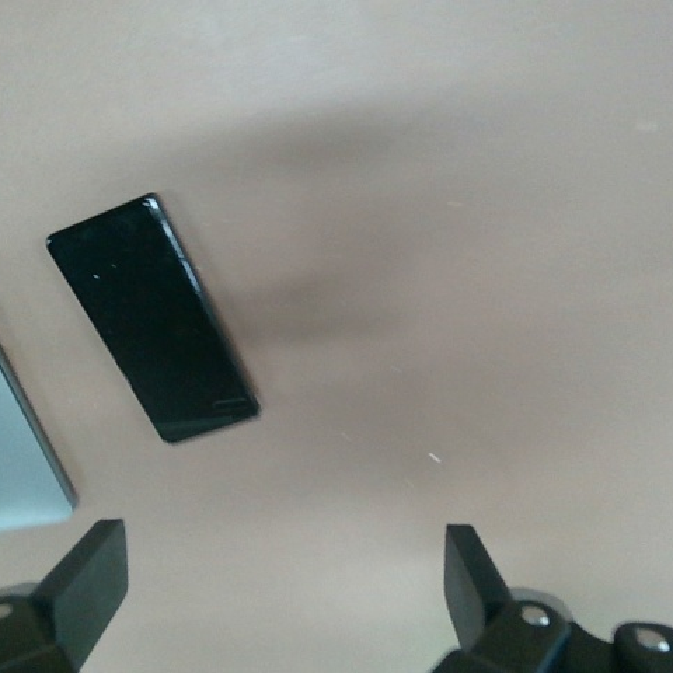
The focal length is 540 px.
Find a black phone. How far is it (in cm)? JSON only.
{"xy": [129, 272], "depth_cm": 32.9}
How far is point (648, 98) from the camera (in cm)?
30.2
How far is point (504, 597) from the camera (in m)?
0.115
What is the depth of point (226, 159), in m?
0.308
